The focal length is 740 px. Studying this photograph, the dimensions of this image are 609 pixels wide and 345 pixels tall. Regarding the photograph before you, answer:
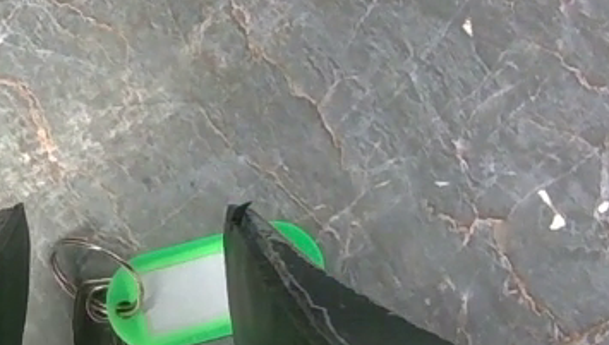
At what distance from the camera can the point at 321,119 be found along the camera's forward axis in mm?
175

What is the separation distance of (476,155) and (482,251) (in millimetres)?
21

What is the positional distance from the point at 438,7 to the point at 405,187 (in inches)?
1.68

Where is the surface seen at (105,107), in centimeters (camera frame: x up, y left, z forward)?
(1.5, 4.6, 16.9)

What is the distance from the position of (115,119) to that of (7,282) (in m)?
0.06

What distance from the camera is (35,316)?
0.16 metres

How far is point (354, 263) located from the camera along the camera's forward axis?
6.77 inches

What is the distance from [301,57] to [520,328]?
7.6 centimetres

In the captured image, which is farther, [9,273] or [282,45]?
[282,45]

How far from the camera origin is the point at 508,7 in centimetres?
18.3

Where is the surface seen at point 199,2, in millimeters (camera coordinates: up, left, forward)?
(40, 25, 174)

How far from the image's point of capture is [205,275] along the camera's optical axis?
0.17 m

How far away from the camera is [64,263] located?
16.4 centimetres

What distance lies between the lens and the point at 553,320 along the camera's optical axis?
0.18 metres

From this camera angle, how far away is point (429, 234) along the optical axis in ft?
0.57

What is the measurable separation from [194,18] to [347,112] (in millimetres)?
42

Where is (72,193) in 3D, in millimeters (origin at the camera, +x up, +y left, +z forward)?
(-5, 53, 166)

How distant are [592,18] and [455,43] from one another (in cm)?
3.1

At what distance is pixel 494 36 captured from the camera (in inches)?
7.14

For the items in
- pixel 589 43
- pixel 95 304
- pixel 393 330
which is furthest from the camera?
pixel 589 43

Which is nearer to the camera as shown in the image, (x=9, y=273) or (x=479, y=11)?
(x=9, y=273)

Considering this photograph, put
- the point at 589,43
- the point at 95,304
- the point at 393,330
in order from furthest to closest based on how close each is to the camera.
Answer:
the point at 589,43 > the point at 95,304 > the point at 393,330
